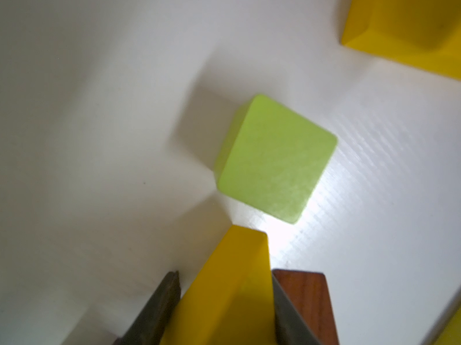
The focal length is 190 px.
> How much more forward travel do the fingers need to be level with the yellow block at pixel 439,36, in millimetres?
15mm
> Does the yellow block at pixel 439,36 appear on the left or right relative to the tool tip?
right
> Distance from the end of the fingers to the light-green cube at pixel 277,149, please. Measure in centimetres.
7.1cm
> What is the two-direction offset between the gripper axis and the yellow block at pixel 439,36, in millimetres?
73mm right and 97mm up
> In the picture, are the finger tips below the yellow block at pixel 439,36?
yes
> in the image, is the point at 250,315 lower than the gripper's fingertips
yes
